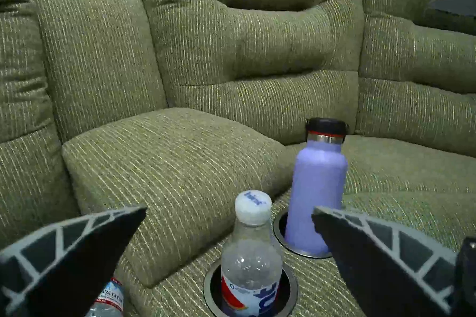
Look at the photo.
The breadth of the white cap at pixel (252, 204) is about 0.034 m.
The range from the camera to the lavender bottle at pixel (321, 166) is 0.339 m.
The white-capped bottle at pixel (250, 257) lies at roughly 0.249 m from the camera.
